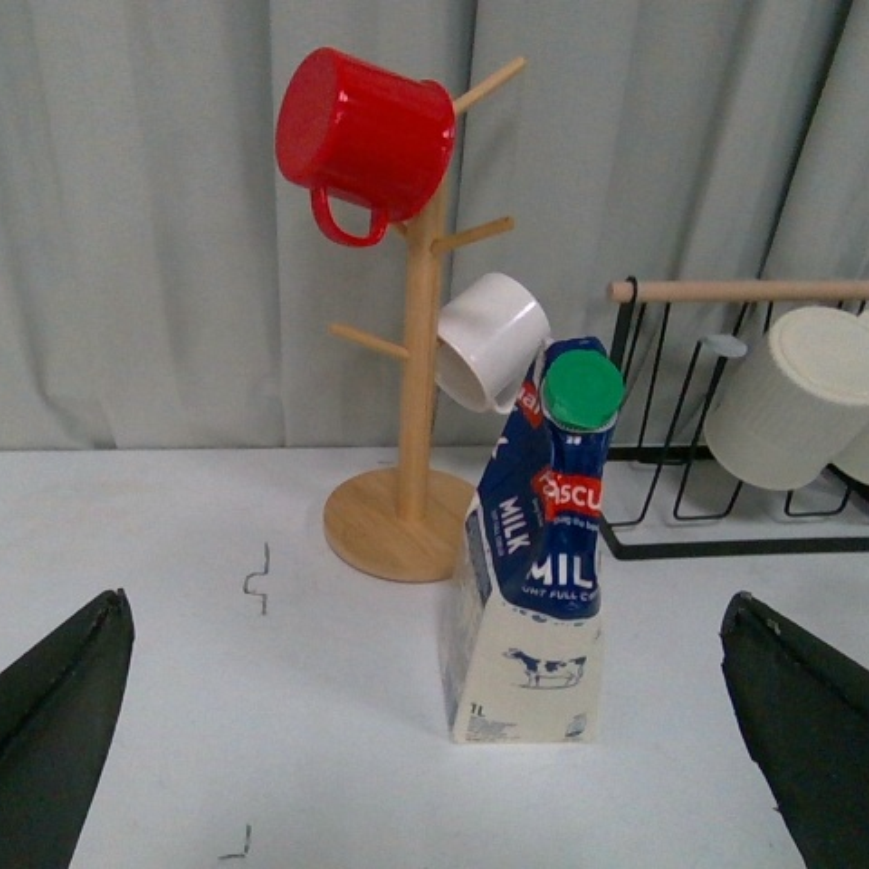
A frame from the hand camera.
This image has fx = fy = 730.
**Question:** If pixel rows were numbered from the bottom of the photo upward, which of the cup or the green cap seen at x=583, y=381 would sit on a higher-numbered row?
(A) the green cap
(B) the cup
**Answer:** (B) the cup

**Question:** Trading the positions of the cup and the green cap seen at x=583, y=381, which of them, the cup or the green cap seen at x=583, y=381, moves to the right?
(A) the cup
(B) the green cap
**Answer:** (A) the cup

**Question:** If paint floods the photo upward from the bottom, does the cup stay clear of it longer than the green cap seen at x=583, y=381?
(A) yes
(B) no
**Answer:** (A) yes

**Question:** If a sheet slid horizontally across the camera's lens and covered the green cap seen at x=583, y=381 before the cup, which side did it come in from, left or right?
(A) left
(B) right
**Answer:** (B) right

